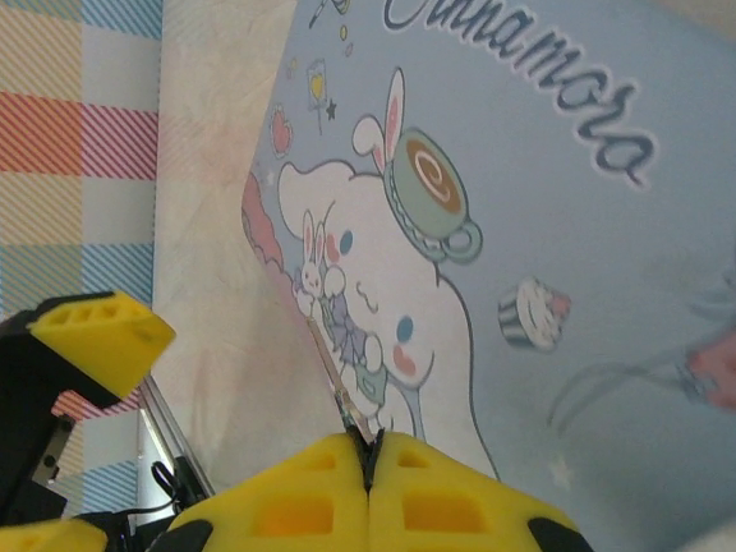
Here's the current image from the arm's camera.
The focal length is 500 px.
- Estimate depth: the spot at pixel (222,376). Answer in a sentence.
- The spot at pixel (222,376) appears at a camera distance of 452 mm.
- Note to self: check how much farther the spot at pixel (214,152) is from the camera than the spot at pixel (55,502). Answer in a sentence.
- The distance from the camera to the spot at pixel (214,152) minus the distance to the spot at pixel (55,502) comes out to 219 mm.
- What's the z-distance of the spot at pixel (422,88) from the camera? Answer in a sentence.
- The distance between the lens and the spot at pixel (422,88) is 119 mm.
